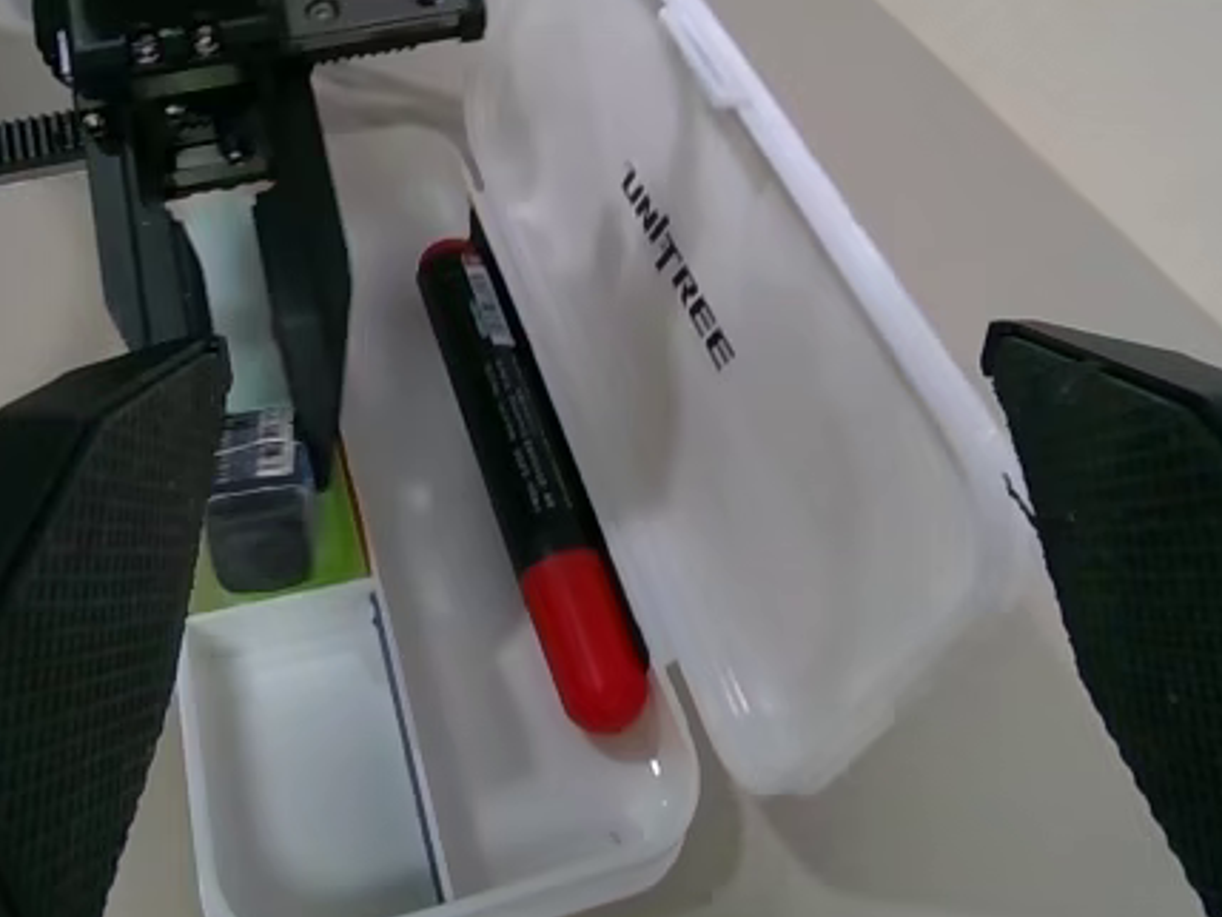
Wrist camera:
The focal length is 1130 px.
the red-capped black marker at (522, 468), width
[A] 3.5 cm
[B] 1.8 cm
B
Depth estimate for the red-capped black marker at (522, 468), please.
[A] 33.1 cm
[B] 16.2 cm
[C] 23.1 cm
C
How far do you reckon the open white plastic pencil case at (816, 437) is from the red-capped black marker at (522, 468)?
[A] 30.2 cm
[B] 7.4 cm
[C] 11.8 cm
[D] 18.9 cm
B
